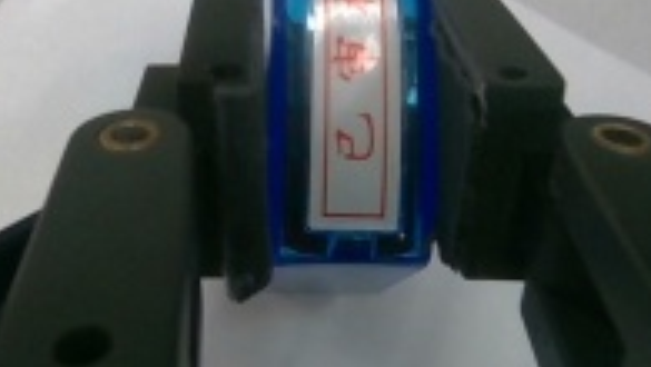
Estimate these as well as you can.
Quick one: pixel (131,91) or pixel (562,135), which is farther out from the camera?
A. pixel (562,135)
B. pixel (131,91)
B. pixel (131,91)

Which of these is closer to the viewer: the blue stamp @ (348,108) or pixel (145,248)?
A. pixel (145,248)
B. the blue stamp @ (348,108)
A. pixel (145,248)

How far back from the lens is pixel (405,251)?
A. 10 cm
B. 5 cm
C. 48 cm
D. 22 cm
A. 10 cm

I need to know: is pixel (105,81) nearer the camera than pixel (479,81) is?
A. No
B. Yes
A. No

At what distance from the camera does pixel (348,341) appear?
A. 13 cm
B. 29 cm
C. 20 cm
A. 13 cm

